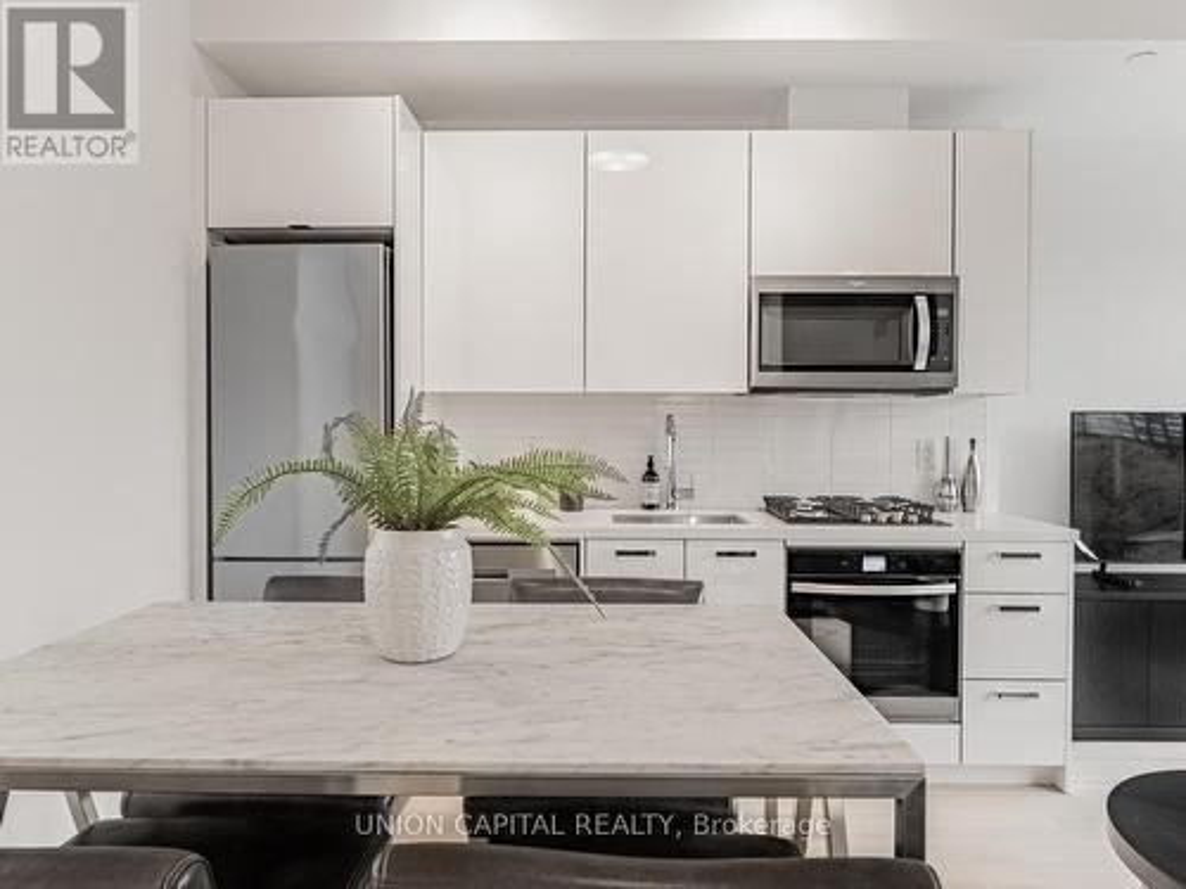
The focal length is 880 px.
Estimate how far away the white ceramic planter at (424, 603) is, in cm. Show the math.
Opposite edges: (418, 531), (418, 663)
True size ≈ 21.3 cm
Size in pixels = 663 - 531 = 132 px
Depth = focal length · true size / size in pixels = 880 · 21.3 / 132 = 142.0 cm
